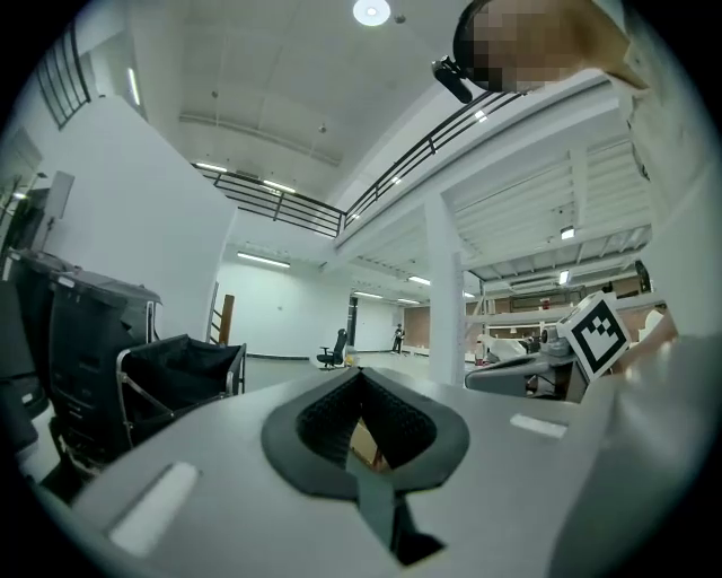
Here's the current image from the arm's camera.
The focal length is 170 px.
* **pixel <311, 272> depth value:** 15 ft
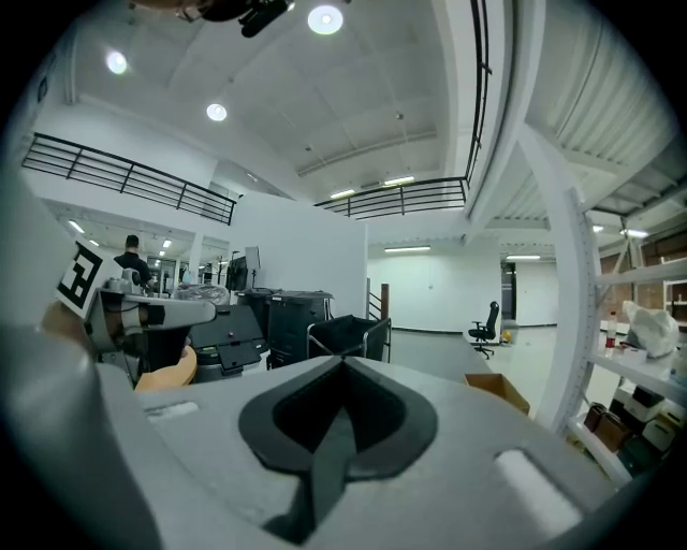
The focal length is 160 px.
* **pixel <403, 285> depth value:** 14 ft
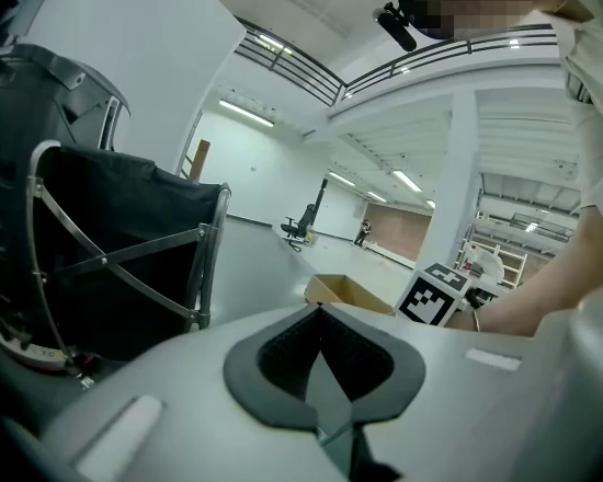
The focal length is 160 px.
* **pixel <254, 237> depth value:** 10 ft
